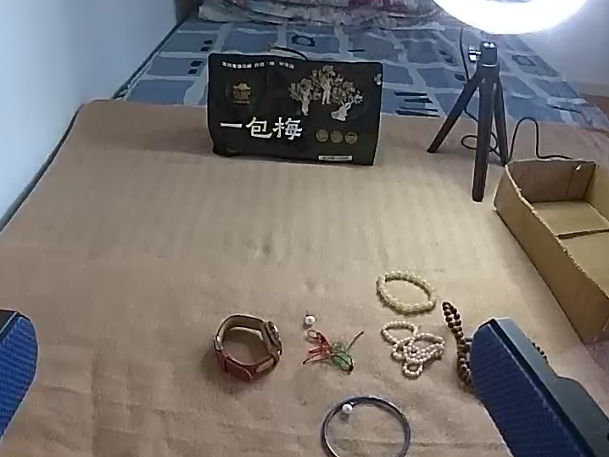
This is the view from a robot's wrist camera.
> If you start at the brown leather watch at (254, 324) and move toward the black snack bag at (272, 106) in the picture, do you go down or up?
Up
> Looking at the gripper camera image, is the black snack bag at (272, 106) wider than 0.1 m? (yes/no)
Yes
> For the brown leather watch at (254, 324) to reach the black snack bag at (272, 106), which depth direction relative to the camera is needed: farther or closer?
Farther
